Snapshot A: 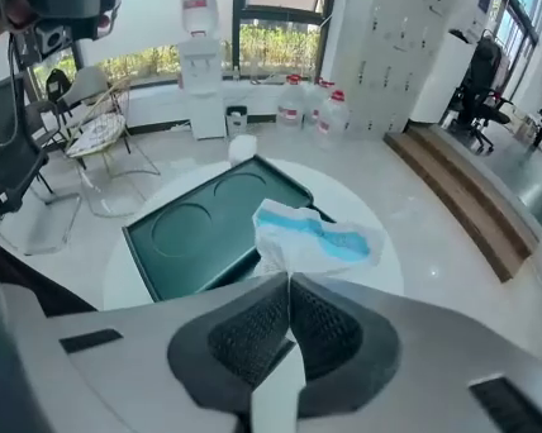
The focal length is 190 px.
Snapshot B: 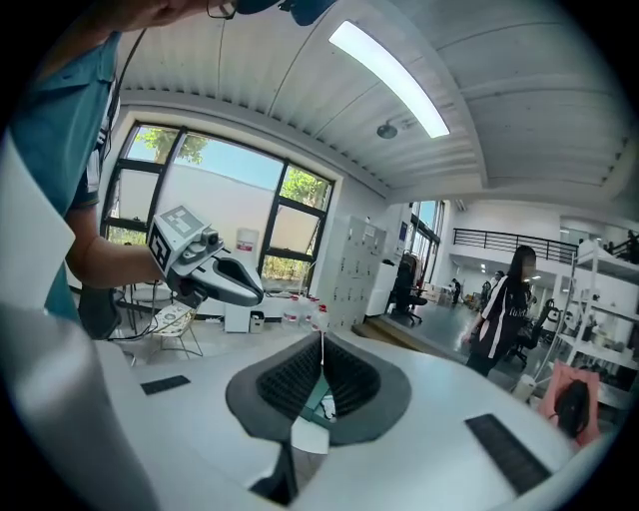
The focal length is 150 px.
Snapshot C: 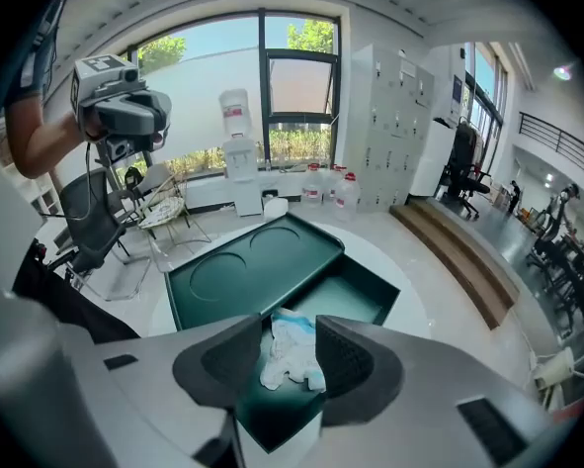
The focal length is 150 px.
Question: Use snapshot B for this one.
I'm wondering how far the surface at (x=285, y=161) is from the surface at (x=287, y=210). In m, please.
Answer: around 0.87 metres

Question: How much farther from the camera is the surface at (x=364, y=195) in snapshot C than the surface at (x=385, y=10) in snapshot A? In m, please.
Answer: 0.97 metres

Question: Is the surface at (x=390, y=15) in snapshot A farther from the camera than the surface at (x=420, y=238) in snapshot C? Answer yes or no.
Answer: no

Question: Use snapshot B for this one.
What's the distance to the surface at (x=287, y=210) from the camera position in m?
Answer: around 2.59 metres

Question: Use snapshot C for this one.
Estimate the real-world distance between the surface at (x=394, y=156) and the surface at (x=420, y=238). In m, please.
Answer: around 1.04 metres

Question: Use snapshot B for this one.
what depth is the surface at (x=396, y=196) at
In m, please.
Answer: around 3.08 metres

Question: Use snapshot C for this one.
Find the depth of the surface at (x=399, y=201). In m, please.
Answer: around 1.93 metres

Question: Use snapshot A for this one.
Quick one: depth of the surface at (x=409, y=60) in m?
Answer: around 1.17 metres

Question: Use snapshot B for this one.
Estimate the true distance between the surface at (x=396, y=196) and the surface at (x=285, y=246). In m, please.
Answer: around 2.66 metres

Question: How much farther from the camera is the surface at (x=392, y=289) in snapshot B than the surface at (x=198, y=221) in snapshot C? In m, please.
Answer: 1.39 metres

